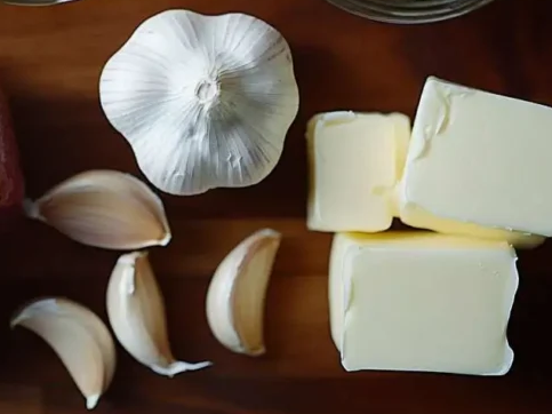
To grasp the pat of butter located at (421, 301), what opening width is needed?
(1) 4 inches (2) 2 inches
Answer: 2
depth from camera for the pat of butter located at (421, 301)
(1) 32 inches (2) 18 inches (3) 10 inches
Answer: 2
